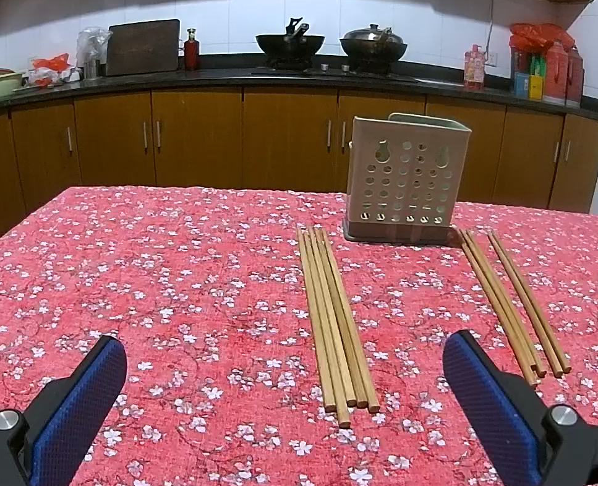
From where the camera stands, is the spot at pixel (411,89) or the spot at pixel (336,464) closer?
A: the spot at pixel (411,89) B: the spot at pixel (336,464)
B
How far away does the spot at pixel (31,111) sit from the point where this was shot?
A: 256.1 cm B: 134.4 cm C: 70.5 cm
B
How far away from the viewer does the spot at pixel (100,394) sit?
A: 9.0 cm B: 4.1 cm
A
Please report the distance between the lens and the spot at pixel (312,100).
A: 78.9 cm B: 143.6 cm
B
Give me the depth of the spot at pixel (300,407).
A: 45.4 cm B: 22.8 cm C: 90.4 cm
B
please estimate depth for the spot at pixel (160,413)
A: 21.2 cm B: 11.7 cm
A
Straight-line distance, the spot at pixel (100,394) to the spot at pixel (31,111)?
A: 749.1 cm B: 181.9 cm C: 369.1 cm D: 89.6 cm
B
